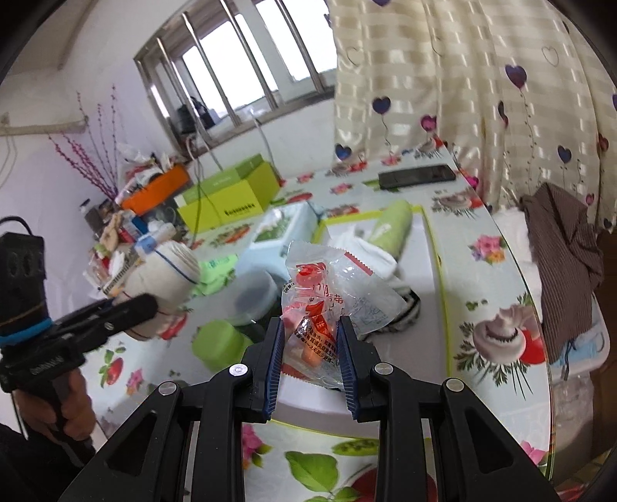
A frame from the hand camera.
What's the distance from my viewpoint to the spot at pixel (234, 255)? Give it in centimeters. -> Approximately 45 centimeters.
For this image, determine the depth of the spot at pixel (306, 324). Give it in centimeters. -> Approximately 11 centimeters.
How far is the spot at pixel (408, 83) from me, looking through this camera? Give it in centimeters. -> Approximately 37 centimeters.
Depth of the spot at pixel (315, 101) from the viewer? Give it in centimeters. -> Approximately 52 centimeters.
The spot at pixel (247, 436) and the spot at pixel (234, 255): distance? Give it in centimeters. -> Approximately 34 centimeters.
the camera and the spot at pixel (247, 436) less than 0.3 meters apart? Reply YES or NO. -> YES.
